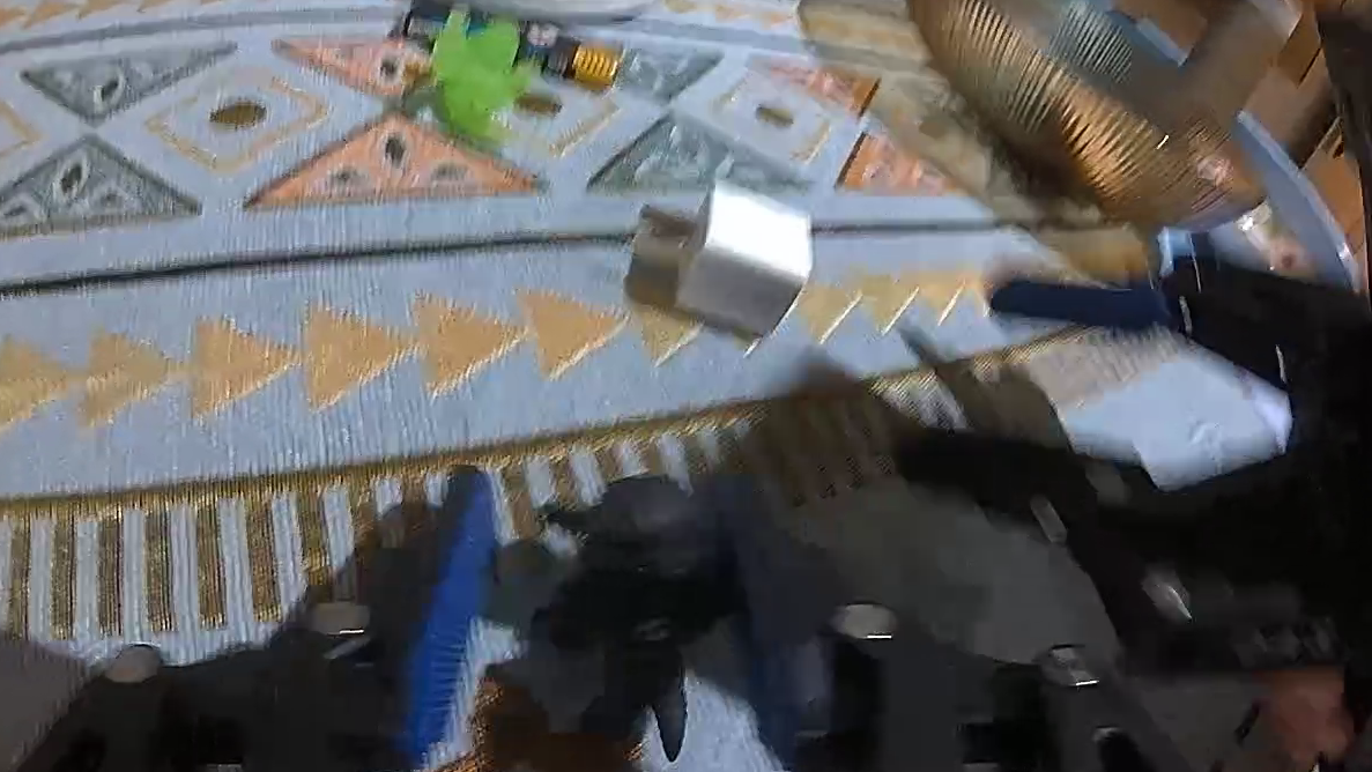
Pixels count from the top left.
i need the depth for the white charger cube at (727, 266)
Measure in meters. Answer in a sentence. The white charger cube at (727, 266) lies at roughly 0.172 m from the camera.
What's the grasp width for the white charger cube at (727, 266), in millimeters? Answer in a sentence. The white charger cube at (727, 266) measures 38 mm across.
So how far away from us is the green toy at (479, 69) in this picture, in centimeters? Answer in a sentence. Looking through the camera, the green toy at (479, 69) is about 21.1 cm away.
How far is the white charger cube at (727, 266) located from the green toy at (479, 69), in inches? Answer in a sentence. The 3D distance between the white charger cube at (727, 266) and the green toy at (479, 69) comes to 4.0 in.
